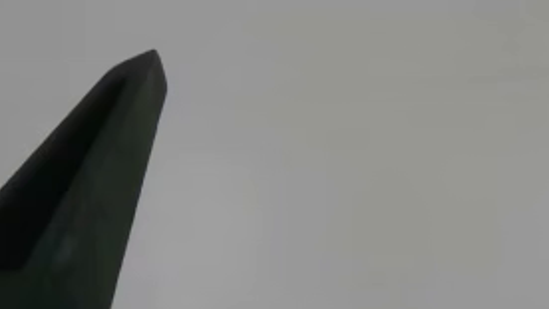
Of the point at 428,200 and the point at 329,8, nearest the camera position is the point at 428,200.
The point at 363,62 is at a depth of 340 mm.
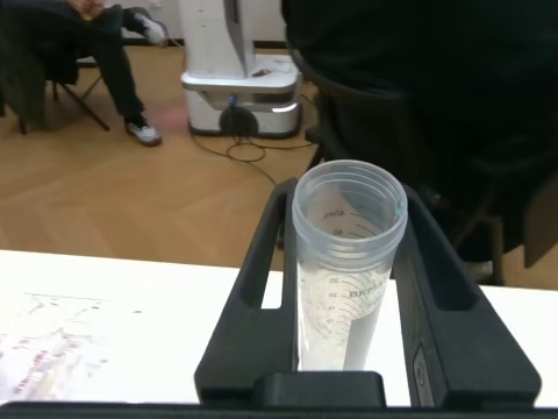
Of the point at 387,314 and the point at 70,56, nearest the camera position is the point at 387,314.
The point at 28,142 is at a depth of 2003 mm.
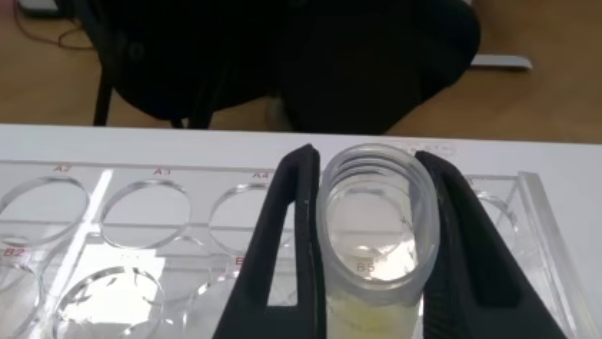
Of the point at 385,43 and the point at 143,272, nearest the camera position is the point at 143,272.
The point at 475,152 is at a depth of 275 mm.
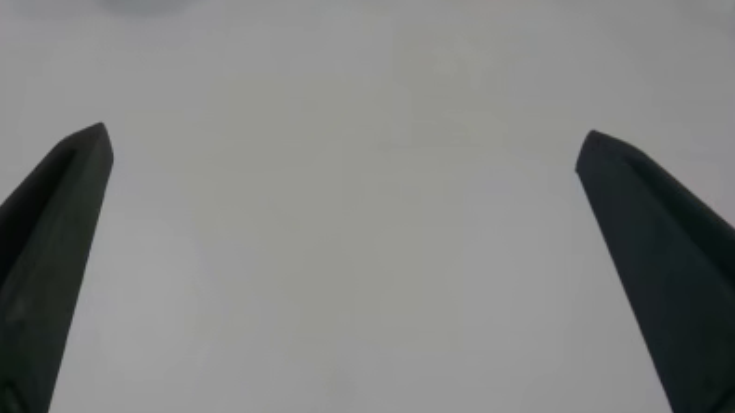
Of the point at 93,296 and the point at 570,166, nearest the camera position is the point at 93,296.
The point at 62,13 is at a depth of 416 mm.
